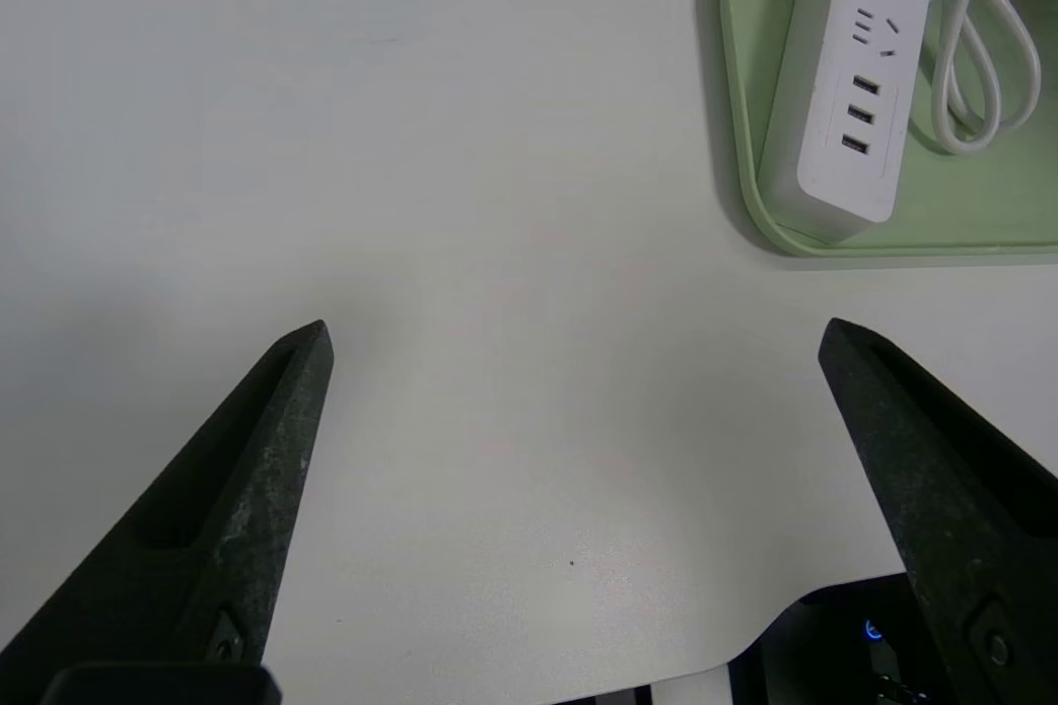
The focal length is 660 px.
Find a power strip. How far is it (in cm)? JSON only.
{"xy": [845, 89], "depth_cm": 27.5}
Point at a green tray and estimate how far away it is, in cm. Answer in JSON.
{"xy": [1035, 196], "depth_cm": 33.6}
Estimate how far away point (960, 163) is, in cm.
32.6
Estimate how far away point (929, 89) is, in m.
0.327
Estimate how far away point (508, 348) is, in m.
0.261
